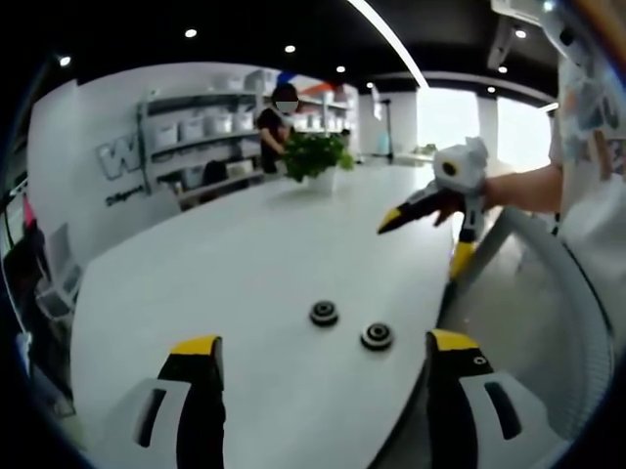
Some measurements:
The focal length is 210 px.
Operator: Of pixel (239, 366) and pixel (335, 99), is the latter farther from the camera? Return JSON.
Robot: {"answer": true}
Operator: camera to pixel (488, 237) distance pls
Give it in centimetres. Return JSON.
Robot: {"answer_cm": 26.0}
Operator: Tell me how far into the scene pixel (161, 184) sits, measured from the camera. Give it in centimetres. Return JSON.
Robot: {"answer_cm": 171.4}
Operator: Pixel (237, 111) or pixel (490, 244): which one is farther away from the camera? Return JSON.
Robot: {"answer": "pixel (237, 111)"}
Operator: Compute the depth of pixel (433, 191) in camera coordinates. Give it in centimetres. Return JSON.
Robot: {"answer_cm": 28.3}
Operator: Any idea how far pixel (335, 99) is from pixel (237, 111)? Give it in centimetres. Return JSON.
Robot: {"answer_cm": 217.0}
